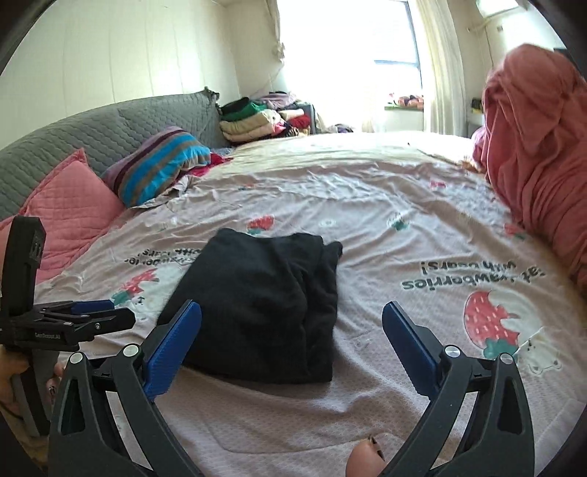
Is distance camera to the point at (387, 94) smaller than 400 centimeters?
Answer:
Yes.
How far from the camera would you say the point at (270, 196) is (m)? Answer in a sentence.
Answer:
The z-distance from the camera to the point at (270, 196) is 0.600 meters.
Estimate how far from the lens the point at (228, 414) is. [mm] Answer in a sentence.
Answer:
The point at (228, 414) lies at roughly 157 millimeters from the camera.
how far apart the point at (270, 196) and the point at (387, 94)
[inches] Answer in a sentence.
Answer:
The point at (270, 196) and the point at (387, 94) sit about 107.3 inches from each other.
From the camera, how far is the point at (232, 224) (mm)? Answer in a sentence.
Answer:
The estimated depth of the point at (232, 224) from the camera is 494 millimeters.
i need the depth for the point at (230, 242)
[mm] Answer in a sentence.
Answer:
Relative to the camera, the point at (230, 242) sits at a depth of 344 millimeters.
